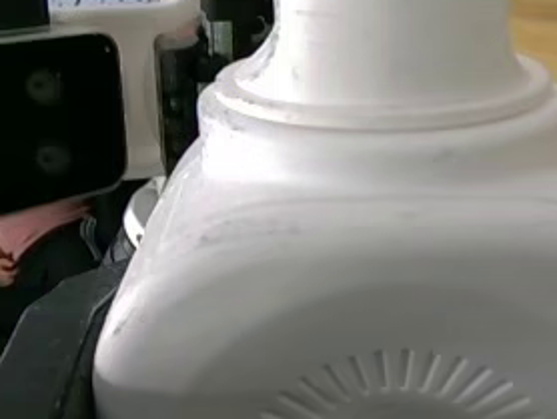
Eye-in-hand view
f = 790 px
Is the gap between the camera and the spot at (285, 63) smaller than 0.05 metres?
No
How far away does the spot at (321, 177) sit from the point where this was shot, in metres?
Close to 0.069 metres.
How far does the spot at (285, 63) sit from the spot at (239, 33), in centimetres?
About 11.6 centimetres apart.
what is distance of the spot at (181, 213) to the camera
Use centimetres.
Maybe 7.5 centimetres.
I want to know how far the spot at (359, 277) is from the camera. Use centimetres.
The camera is 6.5 centimetres from the spot at (359, 277).
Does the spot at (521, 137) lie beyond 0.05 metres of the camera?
Yes
